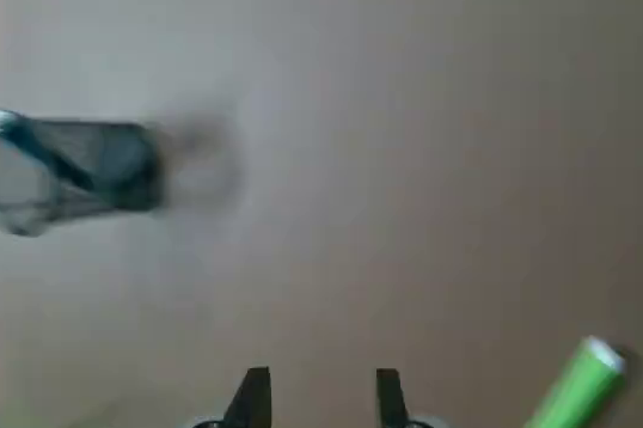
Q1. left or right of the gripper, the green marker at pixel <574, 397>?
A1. That's right.

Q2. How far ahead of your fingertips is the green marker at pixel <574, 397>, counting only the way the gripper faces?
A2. The green marker at pixel <574, 397>: 12.6 cm.

